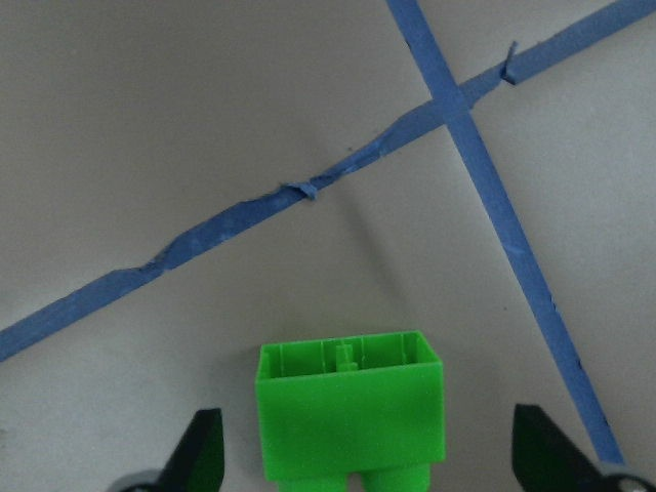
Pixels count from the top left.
If I want the jaws centered on the green block vertically in the wrist view, how far up or down do I go?
It's 6 mm up.
By how much, and which way, is the green block off to the side of the gripper?
About 4 mm left.
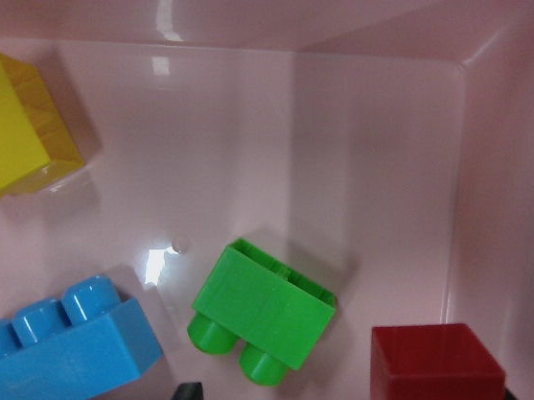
If I want the jaws centered on the green block vertically in the wrist view, how far up or down do I go?
It's 16 mm up.
By how much, and which way, is the green block off to the side of the gripper?
About 37 mm left.
